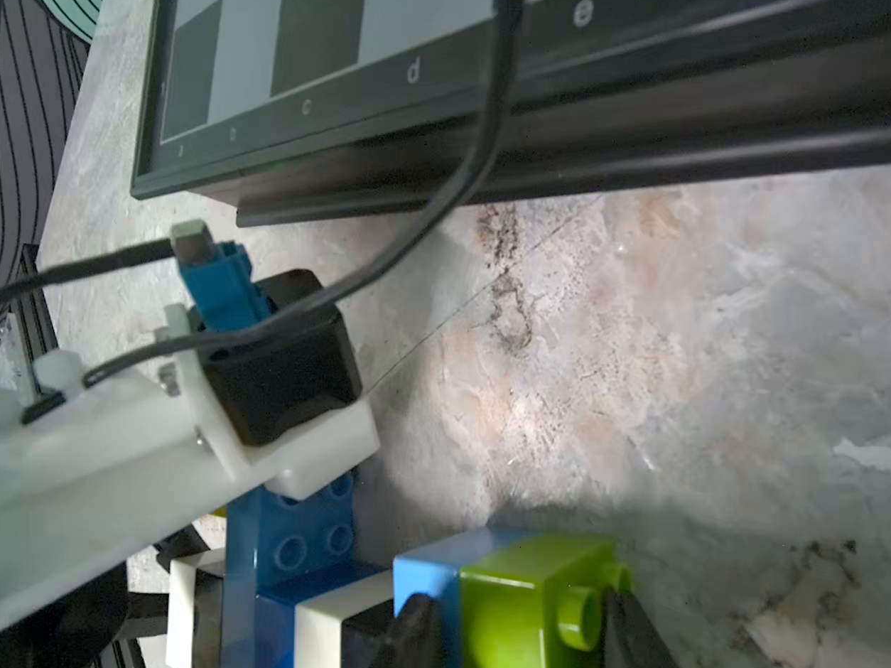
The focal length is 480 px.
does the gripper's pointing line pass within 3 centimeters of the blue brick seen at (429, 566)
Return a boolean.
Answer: true
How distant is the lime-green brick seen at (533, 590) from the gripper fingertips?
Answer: 0.7 inches
